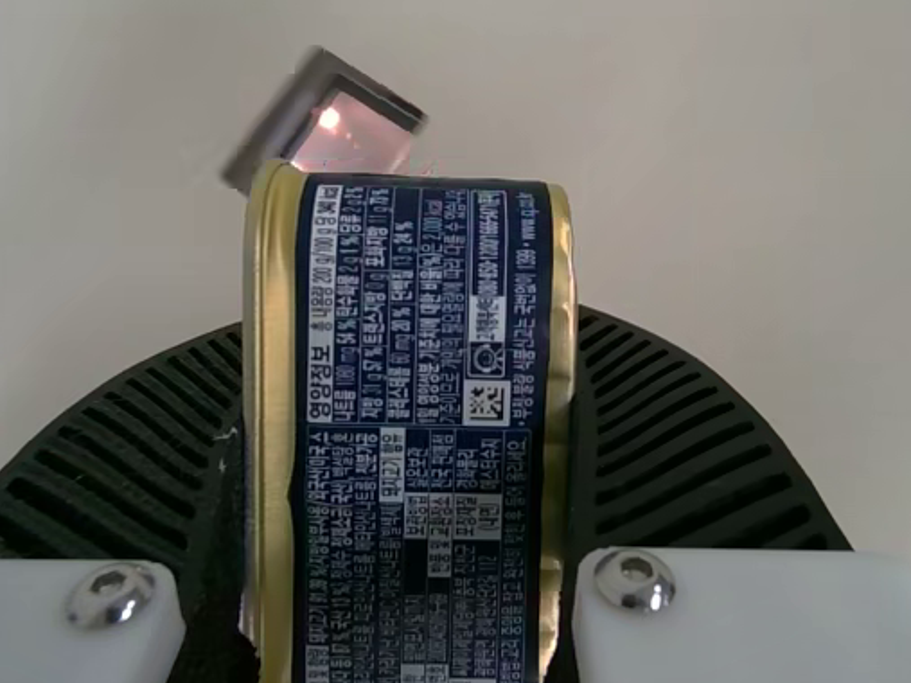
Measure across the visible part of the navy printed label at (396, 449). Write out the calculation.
True size ≈ 3.5 cm
Opposite edges: (296, 447), (541, 454)
Size in the image = √((541 − 296)² + (454 − 447)²) = 245 px
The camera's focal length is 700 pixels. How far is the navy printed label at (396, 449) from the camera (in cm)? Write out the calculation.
Depth = focal length × true size ÷ size in the image = 700 × 3.5 ÷ 245 = 10.0 cm
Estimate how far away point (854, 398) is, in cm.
25.3
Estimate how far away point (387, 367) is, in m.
0.100
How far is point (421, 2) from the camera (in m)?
0.280
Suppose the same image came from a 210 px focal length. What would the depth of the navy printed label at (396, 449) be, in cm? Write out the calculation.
Depth = focal length × true size ÷ size in the image = 210 × 3.5 ÷ 245 = 3.0 cm
